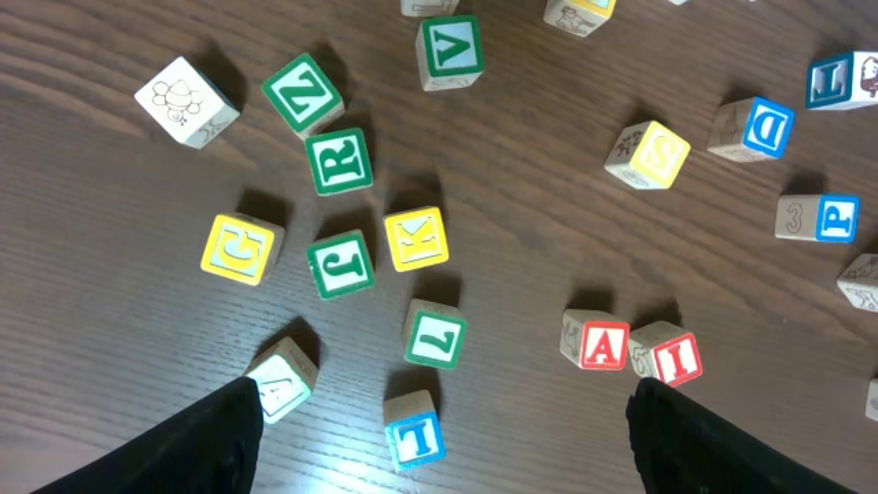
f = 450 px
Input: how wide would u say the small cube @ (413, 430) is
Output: 2.9 centimeters.
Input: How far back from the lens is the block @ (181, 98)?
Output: 21.3 centimeters.
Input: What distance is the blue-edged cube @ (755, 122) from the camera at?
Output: 26.1 centimeters.
